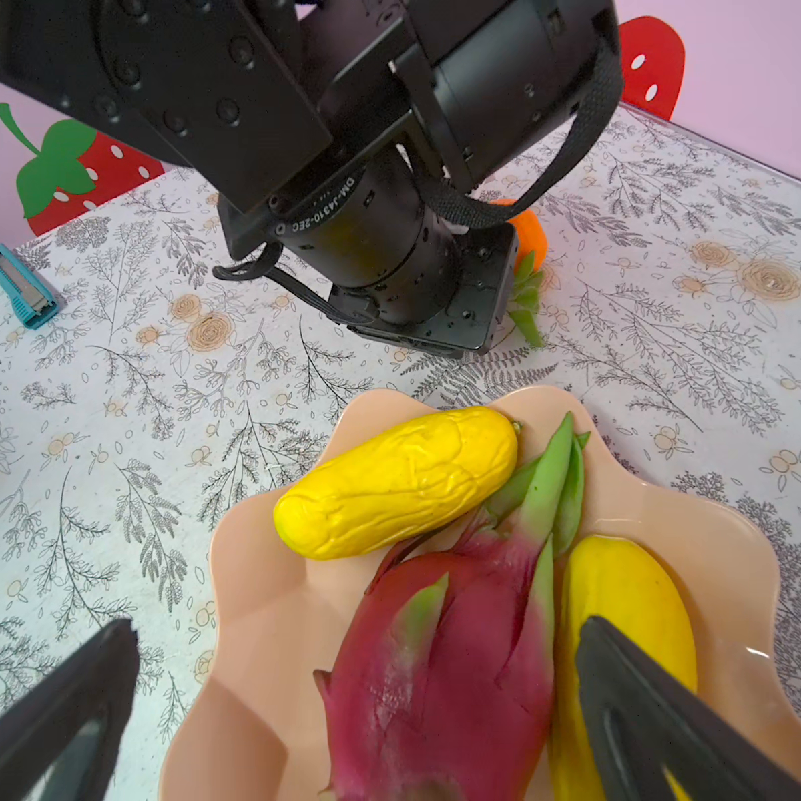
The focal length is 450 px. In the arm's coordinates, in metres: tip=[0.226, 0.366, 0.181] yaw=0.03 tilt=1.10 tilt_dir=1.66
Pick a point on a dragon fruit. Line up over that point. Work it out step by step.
Dragon fruit: at (438, 685)
Where the gripper would land: (377, 680)
Gap right in the image ≈ 0.021 m
Gap up in the image ≈ -0.003 m
Image right, in the arm's axes = (cos(yaw), sin(yaw)) = (cos(0.03), sin(0.03)) = (1.000, 0.030)
Image up, in the arm's axes = (-sin(yaw), cos(yaw)) = (-0.030, 1.000)
Move = gap right · image right + gap up · image up = 0.021 · (1.000, 0.030) + (-0.003) · (-0.030, 1.000) = (0.021, -0.002) m
New position = tip + move = (0.226, 0.366) + (0.021, -0.002) = (0.247, 0.364) m
Length of the move = √(0.021² + (-0.002)²) = 0.021 m
Already lined up (within 0.02 m)? 0.021 ≥ 0.02, so no
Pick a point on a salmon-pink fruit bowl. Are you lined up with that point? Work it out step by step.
Salmon-pink fruit bowl: at (251, 746)
Where the gripper would land: (377, 680)
Gap right in the image ≈ -0.059 m
Gap up in the image ≈ -0.018 m
Image right, in the arm's axes = (cos(yaw), sin(yaw)) = (cos(0.03), sin(0.03)) = (1.000, 0.030)
Image up, in the arm's axes = (-sin(yaw), cos(yaw)) = (-0.030, 1.000)
Move = gap right · image right + gap up · image up = -0.059 · (1.000, 0.030) + (-0.018) · (-0.030, 1.000) = (-0.058, -0.020) m
New position = tip + move = (0.226, 0.366) + (-0.058, -0.020) = (0.168, 0.346) m
Length of the move = √((-0.058)² + (-0.020)²) = 0.061 m
Lined up (within 0.02 m)? 0.061 ≥ 0.02, so no
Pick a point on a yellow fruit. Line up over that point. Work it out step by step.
Yellow fruit: at (384, 493)
Where the gripper would land: (377, 680)
Gap right in the image ≈ 0.005 m
Gap up in the image ≈ 0.068 m
Image right, in the arm's axes = (cos(yaw), sin(yaw)) = (cos(0.03), sin(0.03)) = (1.000, 0.030)
Image up, in the arm's axes = (-sin(yaw), cos(yaw)) = (-0.030, 1.000)
Move = gap right · image right + gap up · image up = 0.005 · (1.000, 0.030) + 0.068 · (-0.030, 1.000) = (0.003, 0.068) m
New position = tip + move = (0.226, 0.366) + (0.003, 0.068) = (0.229, 0.434) m
Length of the move = √(0.003² + 0.068²) = 0.068 m
Already lined up (within 0.02 m)? 0.068 ≥ 0.02, so no
